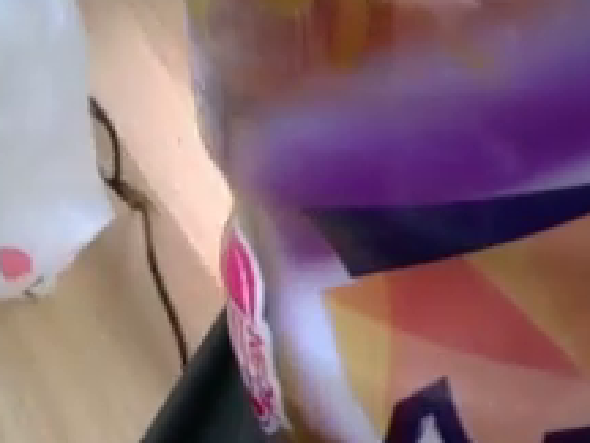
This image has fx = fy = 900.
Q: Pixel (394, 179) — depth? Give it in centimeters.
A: Approximately 6.3cm.
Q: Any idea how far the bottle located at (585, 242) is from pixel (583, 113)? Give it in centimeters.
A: Approximately 0.9cm.
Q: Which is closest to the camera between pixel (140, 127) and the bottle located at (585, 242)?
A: The bottle located at (585, 242).
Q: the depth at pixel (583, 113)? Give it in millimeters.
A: Approximately 57mm.
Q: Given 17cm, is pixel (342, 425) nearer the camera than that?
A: Yes.
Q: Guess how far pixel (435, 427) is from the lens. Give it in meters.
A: Approximately 0.069m.
